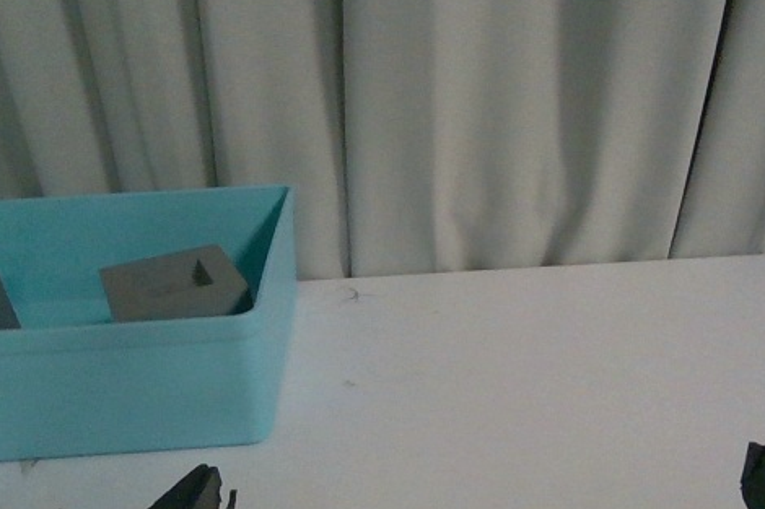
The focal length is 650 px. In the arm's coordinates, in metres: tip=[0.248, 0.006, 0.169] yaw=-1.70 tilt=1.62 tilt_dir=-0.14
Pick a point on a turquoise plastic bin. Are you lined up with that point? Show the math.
Turquoise plastic bin: at (75, 382)
Spot straight below the gripper: below the picture
Offset right in the picture ≈ -0.209 m
Offset up in the picture ≈ 0.247 m
Picture right, in the arm's axes = (cos(yaw), sin(yaw)) = (cos(-1.70), sin(-1.70)) = (-0.129, -0.992)
Picture up, in the arm's axes = (-sin(yaw), cos(yaw)) = (0.992, -0.129)
Move = offset right · picture right + offset up · picture up = -0.209 · (-0.129, -0.992) + 0.247 · (0.992, -0.129) = (0.272, 0.175) m
Target = tip + move = (0.248, 0.006) + (0.272, 0.175) = (0.520, 0.181) m
Distance to move = √(0.272² + 0.175²) = 0.323 m
Lined up (within 0.02 m)? 0.323 ≥ 0.02, so no
